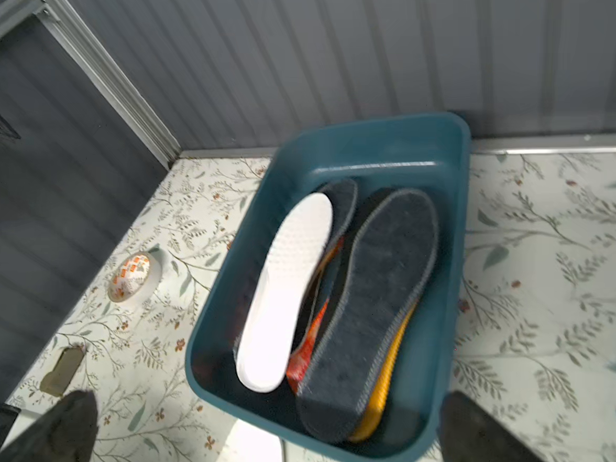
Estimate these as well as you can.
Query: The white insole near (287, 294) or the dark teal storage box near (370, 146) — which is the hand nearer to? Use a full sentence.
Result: Of the white insole near (287, 294) and the dark teal storage box near (370, 146), the one with less distance to the fingertips is the white insole.
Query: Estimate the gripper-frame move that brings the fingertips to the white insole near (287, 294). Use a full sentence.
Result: In the end effector's frame, the offset from the fingertips to the white insole near (287, 294) is 0.6 inches right, 6.1 inches down and 9.3 inches forward.
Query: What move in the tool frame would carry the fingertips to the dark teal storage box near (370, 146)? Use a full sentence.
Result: In the end effector's own frame, reaching the dark teal storage box near (370, 146) takes a move of 5.2 inches right, 2.0 inches down and 15.7 inches forward.
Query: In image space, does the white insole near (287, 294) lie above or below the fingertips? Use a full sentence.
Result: In the photo, the white insole near (287, 294) is above the fingertips.
